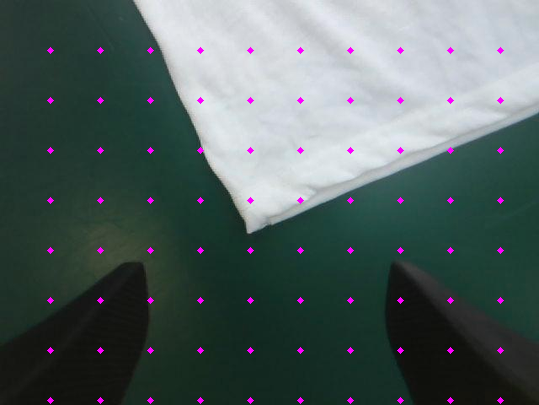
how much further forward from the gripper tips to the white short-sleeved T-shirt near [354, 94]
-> 4 in
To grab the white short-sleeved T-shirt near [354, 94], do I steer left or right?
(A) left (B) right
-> (B)
